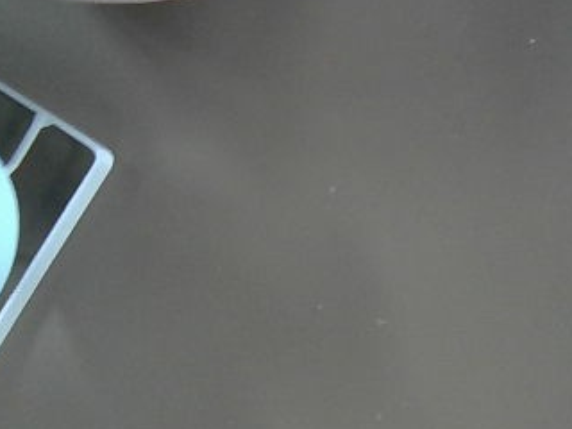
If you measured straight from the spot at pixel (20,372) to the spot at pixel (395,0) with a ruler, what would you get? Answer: Roughly 205 mm.
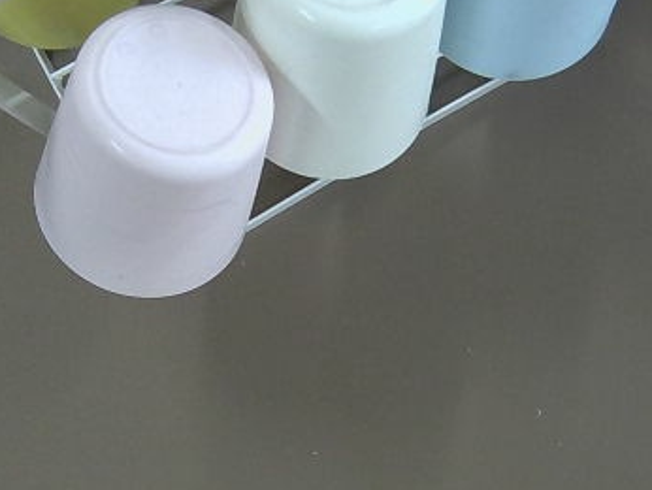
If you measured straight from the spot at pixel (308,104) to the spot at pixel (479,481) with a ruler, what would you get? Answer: Roughly 200 mm.
